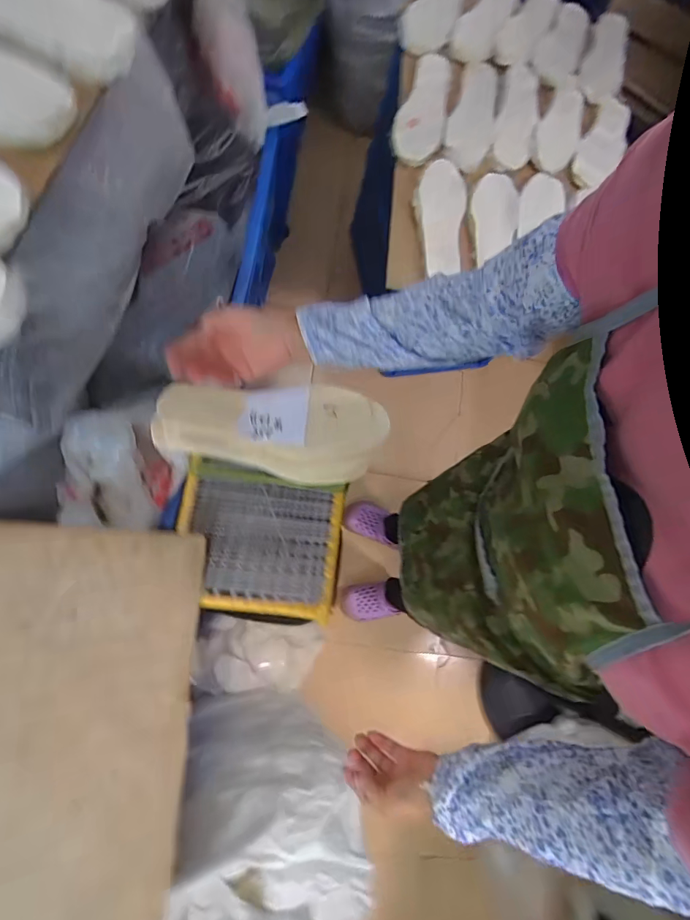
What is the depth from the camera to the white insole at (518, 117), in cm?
88.8
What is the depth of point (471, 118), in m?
0.857
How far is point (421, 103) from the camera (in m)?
0.846
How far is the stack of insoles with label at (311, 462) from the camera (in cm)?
59.9
